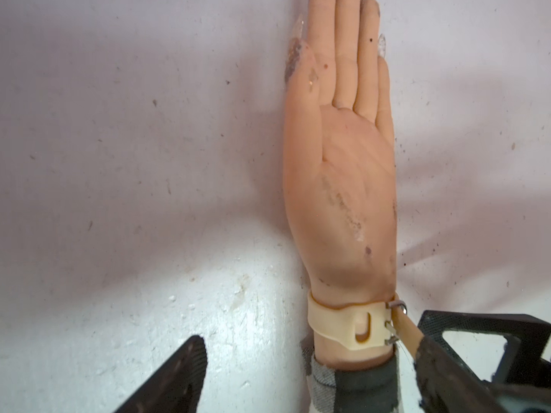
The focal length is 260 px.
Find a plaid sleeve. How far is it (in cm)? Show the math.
Pixel: (355, 399)
Endpoints: (310, 393), (398, 393)
Span in the image = 398 - 310 = 88 px
Actual span ≈ 4.9 cm
Distance from the camera = focal length · actual span / span in the image = 260 · 4.9 / 88 = 14.5 cm
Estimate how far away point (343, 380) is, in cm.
13.6
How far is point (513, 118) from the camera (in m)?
0.253
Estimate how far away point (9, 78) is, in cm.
9.6
